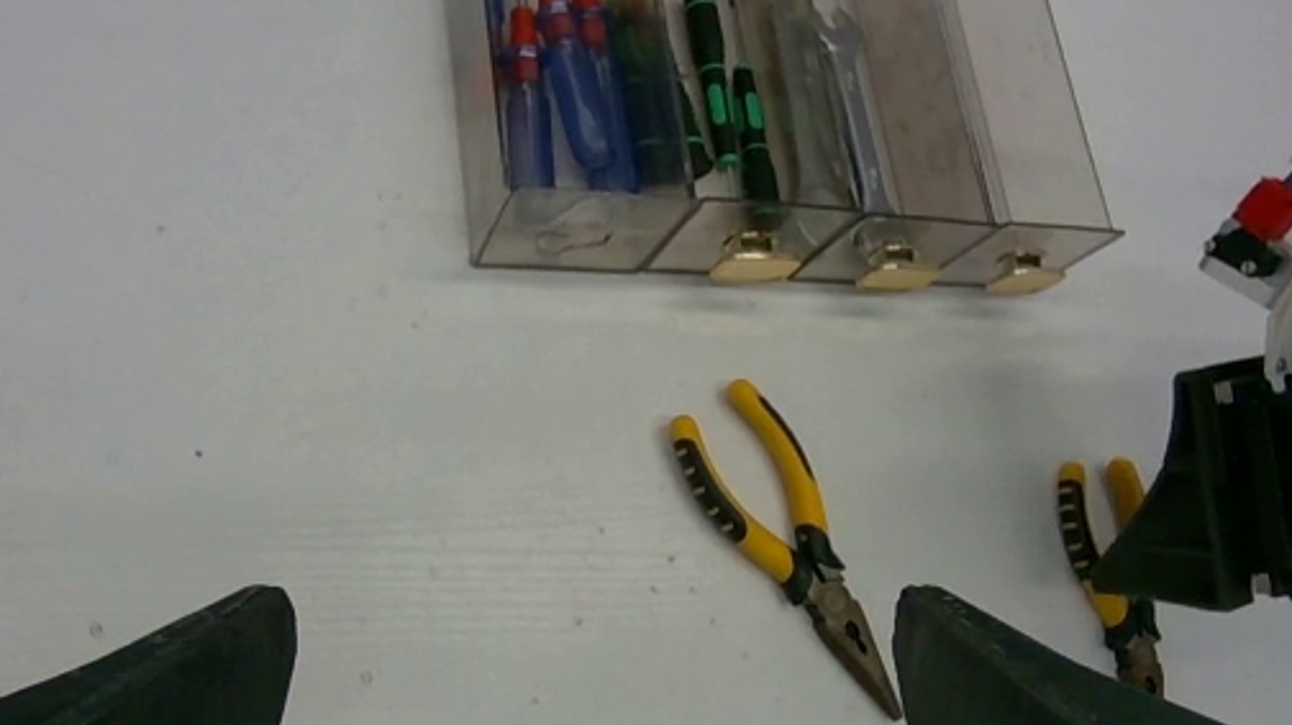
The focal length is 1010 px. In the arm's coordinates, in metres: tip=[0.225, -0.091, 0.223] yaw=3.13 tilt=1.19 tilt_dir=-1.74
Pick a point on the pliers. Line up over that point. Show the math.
Pliers: at (808, 570)
Where the gripper would land: (378, 705)
Gap right in the picture ~ 0.177 m
Gap up in the picture ~ 0.060 m
Picture right, in the arm's axes = (cos(yaw), sin(yaw)) = (cos(3.13), sin(3.13)) = (-1.000, 0.012)
Picture up, in the arm's axes = (-sin(yaw), cos(yaw)) = (-0.012, -1.000)
Move = gap right * picture right + gap up * picture up = 0.177 * (-1.000, 0.012) + 0.060 * (-0.012, -1.000) = (-0.178, -0.058) m
New position = tip + move = (0.225, -0.091) + (-0.178, -0.058) = (0.047, -0.149) m
Distance to move = sqrt((-0.178)**2 + (-0.058)**2) = 0.187 m
Lined up to begin with (within 0.02 m)? 0.187 >= 0.02, so no
